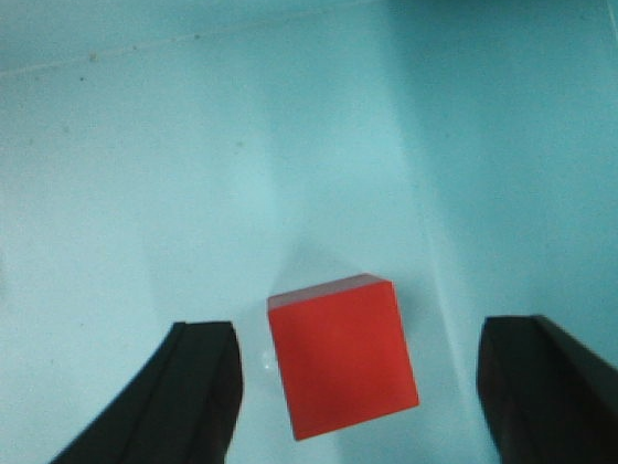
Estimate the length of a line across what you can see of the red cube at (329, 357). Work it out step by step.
Real size ≈ 3.6 cm
Edge pixels: (280, 369), (406, 340)
Size in the image = sqrt((406 - 280)^2 + (369 - 340)^2) = 129 px
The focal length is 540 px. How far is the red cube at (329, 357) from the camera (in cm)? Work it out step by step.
Distance from the camera = focal length * real size / size in the image = 540 * 3.6 / 129 = 15.1 cm
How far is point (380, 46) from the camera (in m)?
0.196
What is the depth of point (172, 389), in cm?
9.1
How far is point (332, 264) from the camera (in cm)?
18.7
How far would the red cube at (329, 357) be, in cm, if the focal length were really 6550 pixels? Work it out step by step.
Distance from the camera = focal length * real size / size in the image = 6550 * 3.6 / 129 = 182.8 cm
